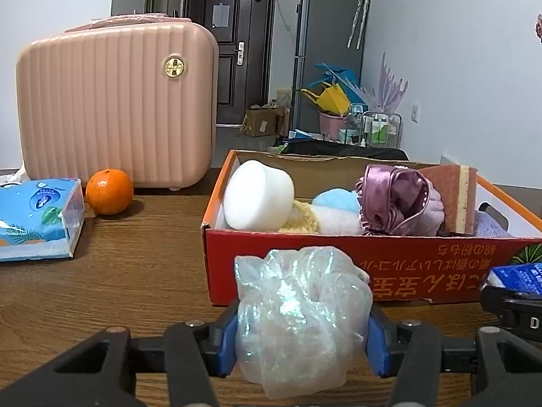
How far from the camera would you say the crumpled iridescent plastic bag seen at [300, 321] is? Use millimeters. 115
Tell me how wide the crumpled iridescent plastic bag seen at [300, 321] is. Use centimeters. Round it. 4
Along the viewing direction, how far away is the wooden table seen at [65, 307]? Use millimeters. 248
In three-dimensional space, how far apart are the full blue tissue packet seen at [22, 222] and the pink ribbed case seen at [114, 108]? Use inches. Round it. 8
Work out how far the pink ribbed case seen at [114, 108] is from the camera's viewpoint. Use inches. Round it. 16
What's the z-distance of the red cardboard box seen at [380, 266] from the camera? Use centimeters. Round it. 27
